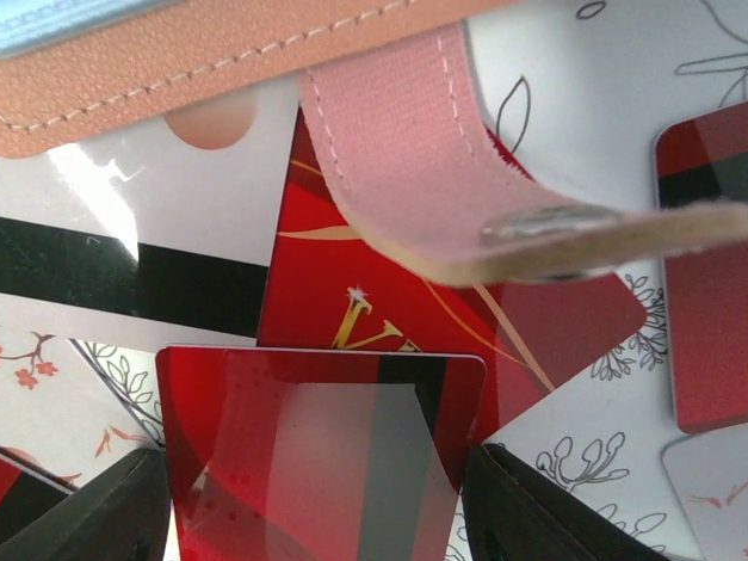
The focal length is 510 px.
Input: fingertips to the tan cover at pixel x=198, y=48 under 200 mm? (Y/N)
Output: Y.
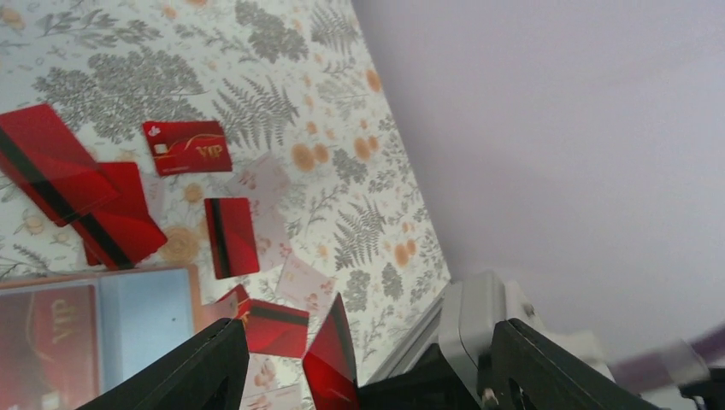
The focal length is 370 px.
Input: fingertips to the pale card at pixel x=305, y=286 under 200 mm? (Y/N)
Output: N.
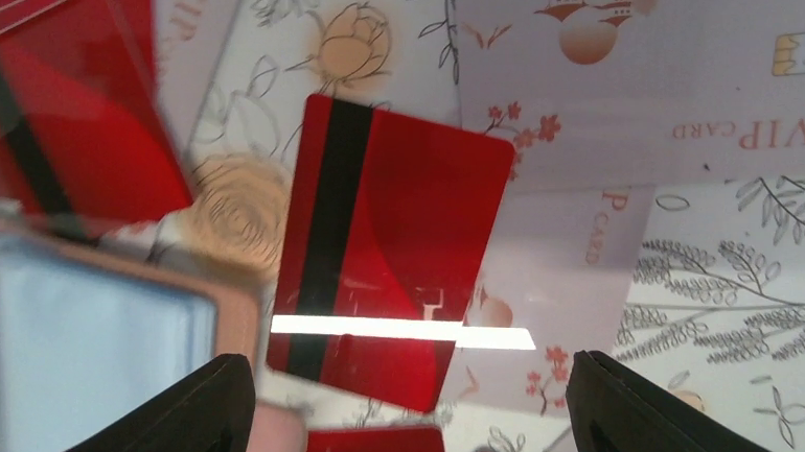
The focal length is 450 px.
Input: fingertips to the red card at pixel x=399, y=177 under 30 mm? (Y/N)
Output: N.
